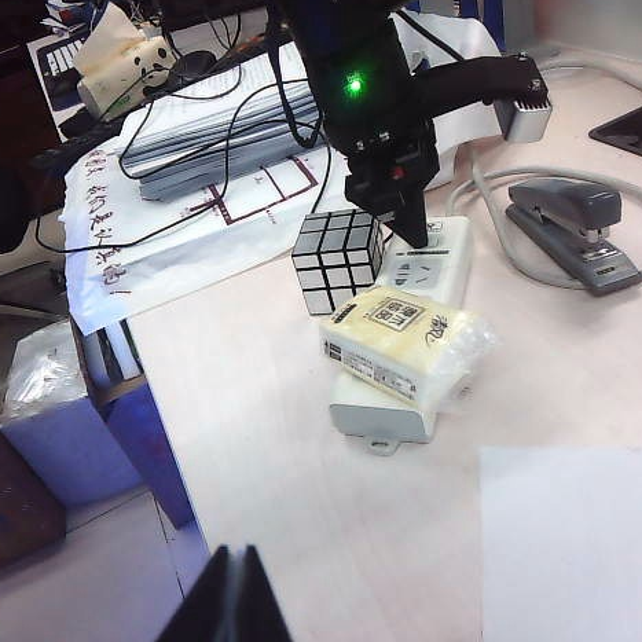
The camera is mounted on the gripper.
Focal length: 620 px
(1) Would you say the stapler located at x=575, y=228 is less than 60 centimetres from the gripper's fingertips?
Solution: yes
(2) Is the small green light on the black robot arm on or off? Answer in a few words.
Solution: It is on
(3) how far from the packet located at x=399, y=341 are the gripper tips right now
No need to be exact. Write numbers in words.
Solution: twenty-five centimetres
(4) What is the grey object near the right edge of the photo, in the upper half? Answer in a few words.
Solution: A stapler
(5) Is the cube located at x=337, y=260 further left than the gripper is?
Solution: no
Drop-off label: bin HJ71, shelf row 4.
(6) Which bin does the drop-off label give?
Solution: The drop-off label gives bin HJ71.
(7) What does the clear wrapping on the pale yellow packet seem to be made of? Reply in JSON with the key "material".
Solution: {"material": "plastic"}
